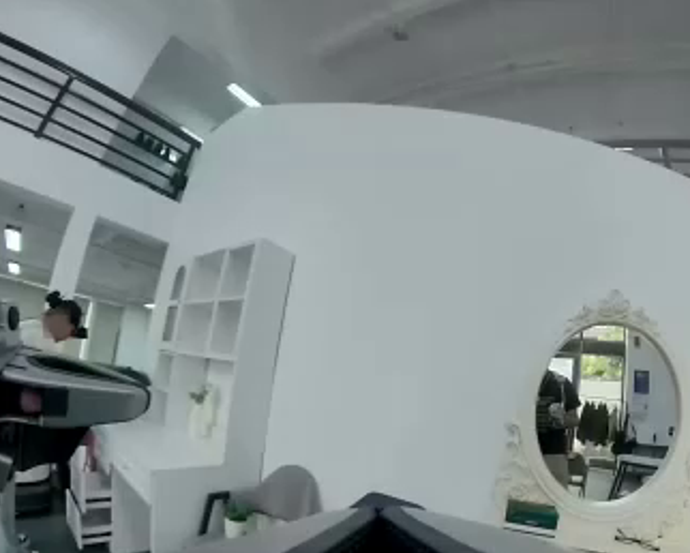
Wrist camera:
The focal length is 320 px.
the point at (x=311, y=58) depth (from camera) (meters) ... 4.31
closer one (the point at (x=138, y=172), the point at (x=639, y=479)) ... point at (x=639, y=479)
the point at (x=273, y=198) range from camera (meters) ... 2.17
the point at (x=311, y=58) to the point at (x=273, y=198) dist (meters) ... 3.31
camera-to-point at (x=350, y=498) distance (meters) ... 1.14
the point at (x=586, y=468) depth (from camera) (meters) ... 0.72
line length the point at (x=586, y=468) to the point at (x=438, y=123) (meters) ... 1.62
